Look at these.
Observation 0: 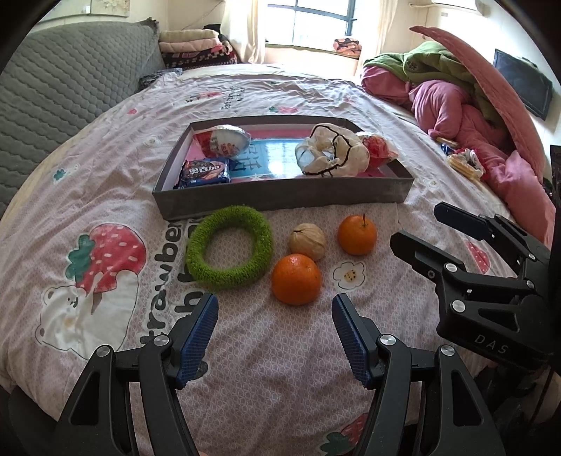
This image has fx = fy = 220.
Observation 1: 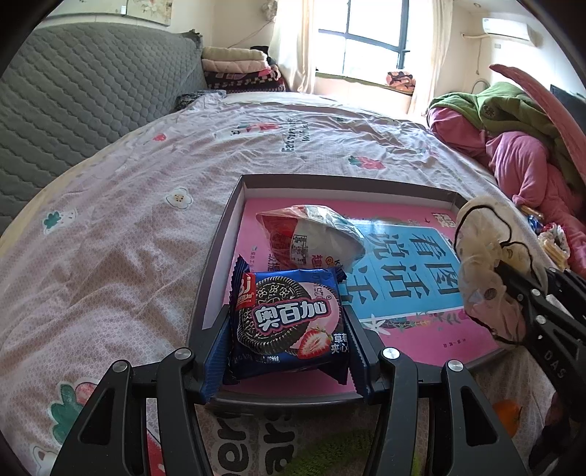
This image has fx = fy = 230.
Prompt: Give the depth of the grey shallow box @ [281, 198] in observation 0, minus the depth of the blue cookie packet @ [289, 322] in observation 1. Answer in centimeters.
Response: 11.8 cm

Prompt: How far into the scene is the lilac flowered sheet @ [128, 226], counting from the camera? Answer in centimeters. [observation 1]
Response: 19.8 cm

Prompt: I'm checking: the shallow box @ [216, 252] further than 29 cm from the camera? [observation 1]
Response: no

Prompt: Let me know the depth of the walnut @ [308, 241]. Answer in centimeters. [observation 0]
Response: 17.6 cm

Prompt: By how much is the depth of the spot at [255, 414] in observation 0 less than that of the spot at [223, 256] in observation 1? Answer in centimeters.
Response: 5.8 cm

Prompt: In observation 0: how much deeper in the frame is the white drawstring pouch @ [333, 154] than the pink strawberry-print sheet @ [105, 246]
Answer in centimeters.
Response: 6.0 cm

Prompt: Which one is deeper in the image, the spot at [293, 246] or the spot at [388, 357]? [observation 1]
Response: the spot at [293, 246]

